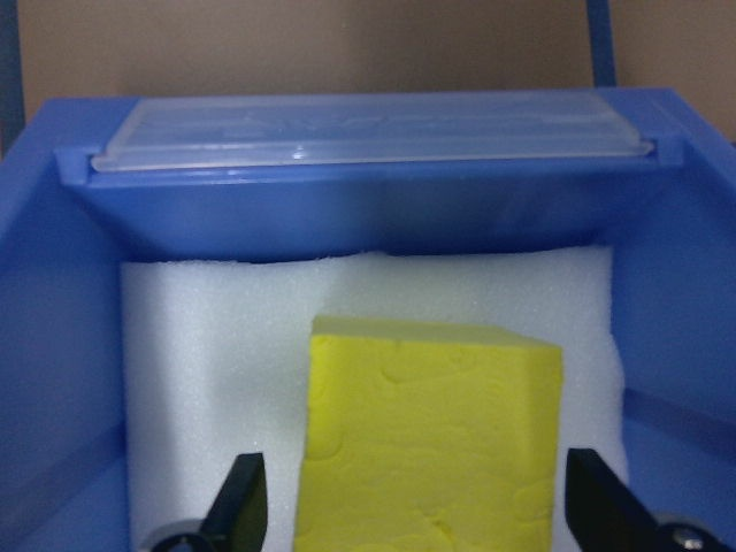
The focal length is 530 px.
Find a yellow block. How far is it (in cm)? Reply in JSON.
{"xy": [432, 430], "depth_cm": 13.6}
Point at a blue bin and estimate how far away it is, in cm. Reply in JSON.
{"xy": [116, 181], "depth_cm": 14.5}
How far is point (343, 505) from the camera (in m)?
0.134
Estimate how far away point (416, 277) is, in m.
0.189
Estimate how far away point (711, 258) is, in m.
0.147
